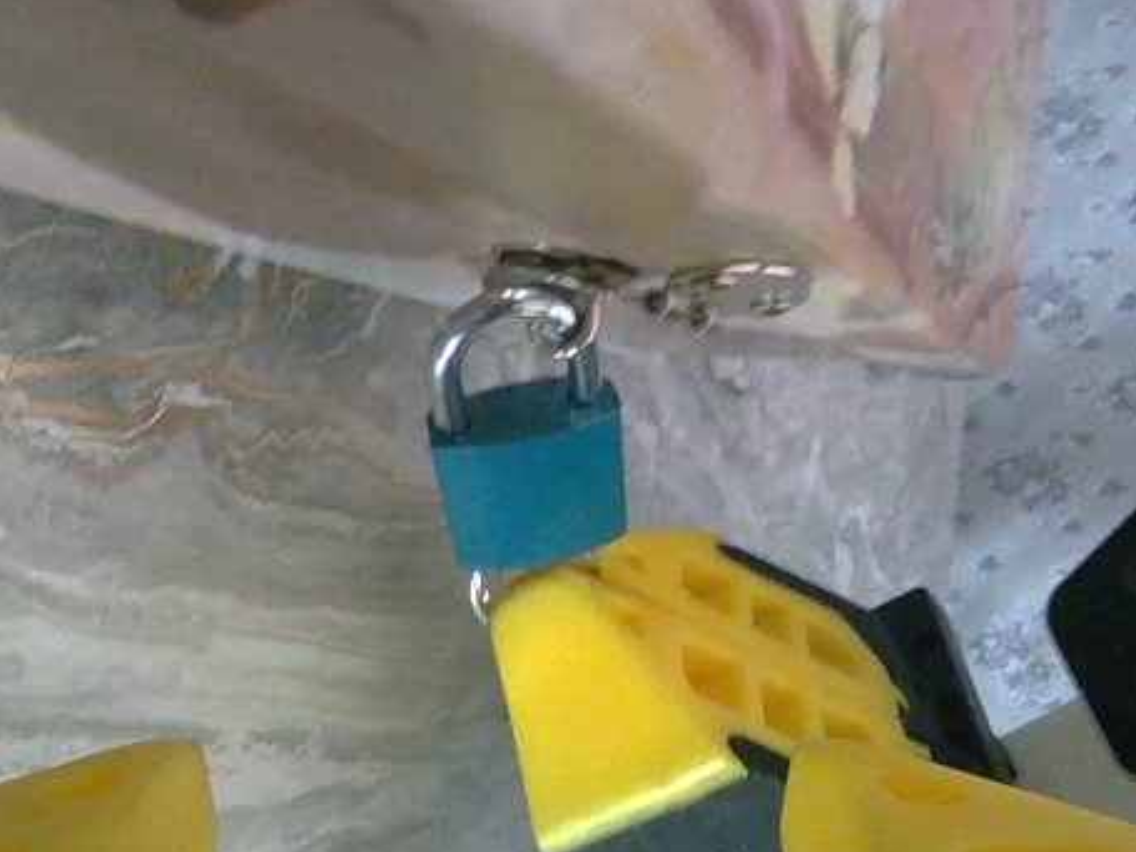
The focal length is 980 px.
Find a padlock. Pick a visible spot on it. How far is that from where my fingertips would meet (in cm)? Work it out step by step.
Where the fingertips would meet: at (496, 795), depth ≈ 9.3 cm
Padlock: at (529, 452), depth ≈ 11.9 cm
Ahead = object depth − fingertip depth = 11.9 − 9.3 = 2.6 cm
Right of the fingertips ≈ 0.4 cm
Down from the fingertips ≈ -3.2 cm
Straight-line distance = √(ahead² + right² + down²) = √(2.6² + 0.4² + (-3.2)²) = 4.1 cm
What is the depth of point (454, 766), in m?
0.198
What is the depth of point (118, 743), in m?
0.134
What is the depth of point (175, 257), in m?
0.135
